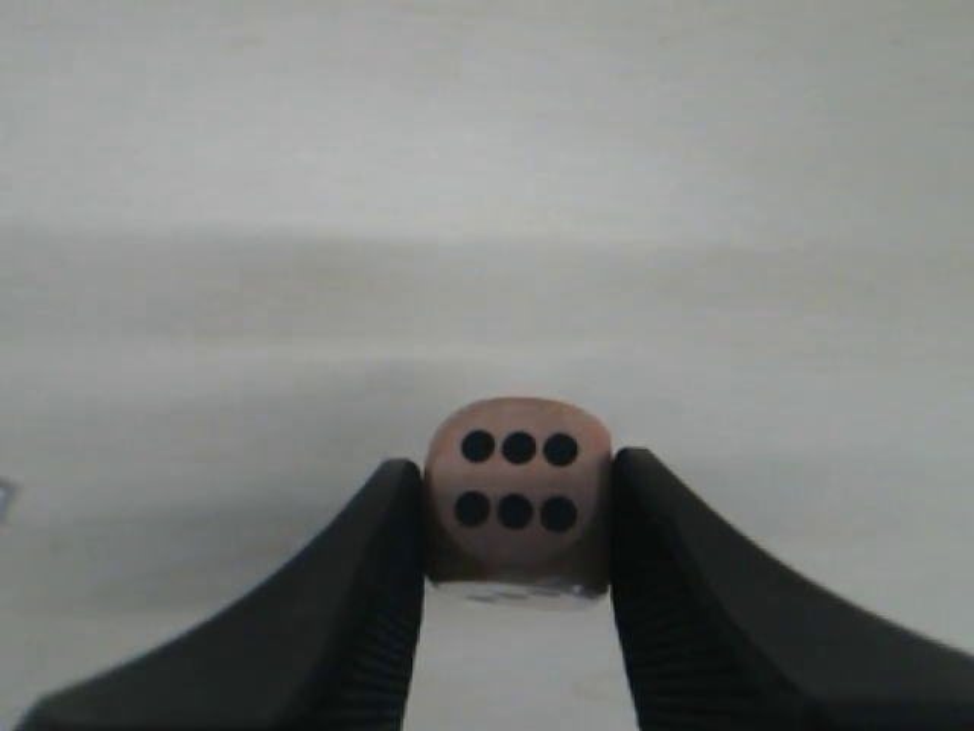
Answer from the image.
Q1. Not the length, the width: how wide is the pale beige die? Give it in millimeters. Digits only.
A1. 27

